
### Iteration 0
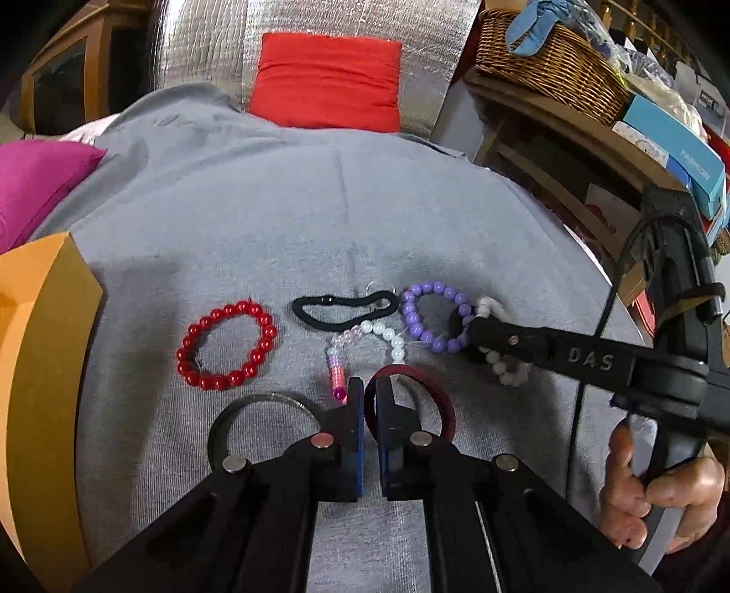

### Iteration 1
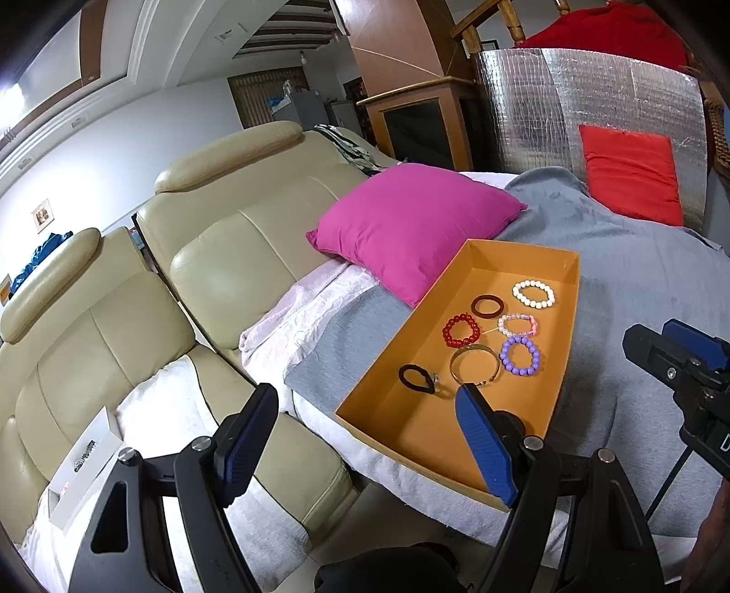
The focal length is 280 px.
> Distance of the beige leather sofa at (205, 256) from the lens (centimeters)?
It's about 57.1 cm away.
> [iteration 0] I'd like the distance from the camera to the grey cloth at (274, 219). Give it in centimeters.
That's 23.6 cm.
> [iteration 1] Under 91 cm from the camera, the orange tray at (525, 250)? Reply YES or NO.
YES
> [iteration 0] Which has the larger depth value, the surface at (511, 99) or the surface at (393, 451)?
The farther one is the surface at (511, 99).
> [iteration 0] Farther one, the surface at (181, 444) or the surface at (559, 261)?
The surface at (559, 261) is deeper.
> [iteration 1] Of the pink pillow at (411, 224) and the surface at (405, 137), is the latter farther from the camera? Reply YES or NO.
YES
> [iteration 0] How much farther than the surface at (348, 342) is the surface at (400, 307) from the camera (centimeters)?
Depth difference is 2.7 cm.
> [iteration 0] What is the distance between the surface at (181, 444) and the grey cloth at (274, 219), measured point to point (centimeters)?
I get 19.8 cm.
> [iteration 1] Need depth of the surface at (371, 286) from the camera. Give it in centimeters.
Around 53.8 cm.
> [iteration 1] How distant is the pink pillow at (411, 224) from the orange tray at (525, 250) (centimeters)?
Estimated: 20.2 cm.
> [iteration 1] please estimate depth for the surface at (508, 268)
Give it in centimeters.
I'd estimate 43.1 cm.
